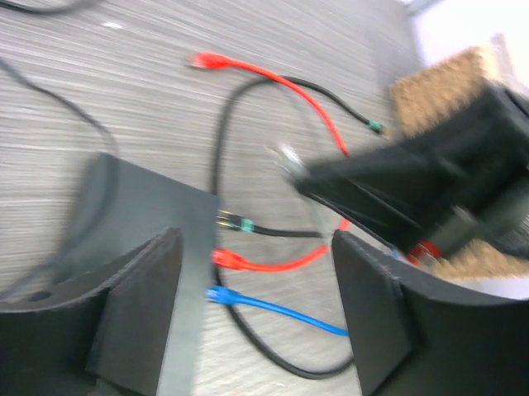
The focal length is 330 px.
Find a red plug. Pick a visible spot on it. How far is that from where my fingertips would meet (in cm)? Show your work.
Where the fingertips would meet: at (257, 239), depth ~ 14.9 cm
Red plug: at (204, 59), depth ~ 30.4 cm
Ahead = object depth - fingertip depth = 30.4 - 14.9 = 15.5 cm
Right of the fingertips ~ -5.4 cm
Down from the fingertips ~ -15.0 cm
Distance = sqrt(ahead**2 + right**2 + down**2) = sqrt(15.5**2 + (-5.4)**2 + (-15.0)**2) = 22.2 cm
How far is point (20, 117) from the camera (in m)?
0.207
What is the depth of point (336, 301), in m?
0.356
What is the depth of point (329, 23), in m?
0.498
